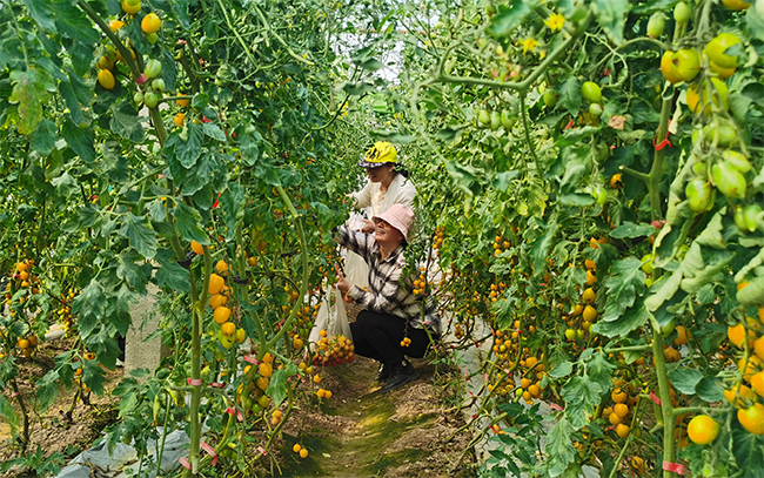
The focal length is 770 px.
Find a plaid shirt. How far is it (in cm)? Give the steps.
Position in the image: (387, 283)
Edges: (339, 228), (439, 335)
Span in pixels = √((439 − 339)² + (335 − 228)²) = 146 px
Real span ≈ 79.8 cm
Depth = focal length × real span / span in pixels = 770 × 79.8 / 146 = 420.9 cm
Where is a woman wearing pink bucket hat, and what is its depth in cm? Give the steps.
Position in the image: (388, 298)
Edges: (376, 216), (400, 385)
Span in pixels = √((400 − 376)² + (385 − 216)²) = 171 px
Real span ≈ 93.2 cm
Depth = focal length × real span / span in pixels = 770 × 93.2 / 171 = 419.7 cm
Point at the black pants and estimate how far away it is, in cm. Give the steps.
Position in the image: (387, 337)
Edges: (350, 329), (427, 348)
Span in pixels = √((427 − 350)² + (348 − 329)²) = 79 px
Real span ≈ 43.1 cm
Depth = focal length × real span / span in pixels = 770 × 43.1 / 79 = 420.1 cm
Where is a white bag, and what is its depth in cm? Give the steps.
Position in the image: (332, 332)
Edges: (330, 365), (333, 287)
Span in pixels = √((333 − 330)² + (365 − 287)²) = 78 px
Real span ≈ 41.8 cm
Depth = focal length × real span / span in pixels = 770 × 41.8 / 78 = 412.6 cm
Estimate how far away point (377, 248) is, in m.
4.19
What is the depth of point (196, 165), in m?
2.02
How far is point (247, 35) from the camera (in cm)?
223.2
